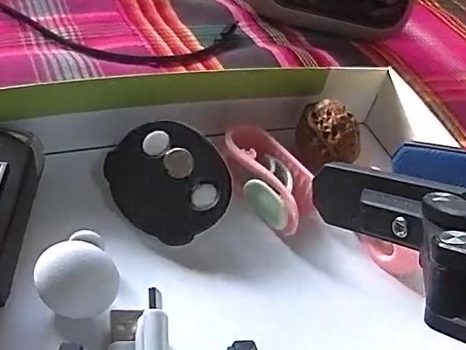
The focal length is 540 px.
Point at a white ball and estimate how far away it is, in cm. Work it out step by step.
Pixel: (75, 275)
Opposite edges: (40, 298), (113, 260)
Apparent size = sqrt((113 - 40)**2 + (298 - 260)**2) = 82 px
Actual size ~ 2.5 cm
Distance from the camera = focal length * actual size / apparent size = 540 * 2.5 / 82 = 16.5 cm
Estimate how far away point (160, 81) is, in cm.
20.5
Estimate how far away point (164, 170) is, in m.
0.190
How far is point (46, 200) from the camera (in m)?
0.199
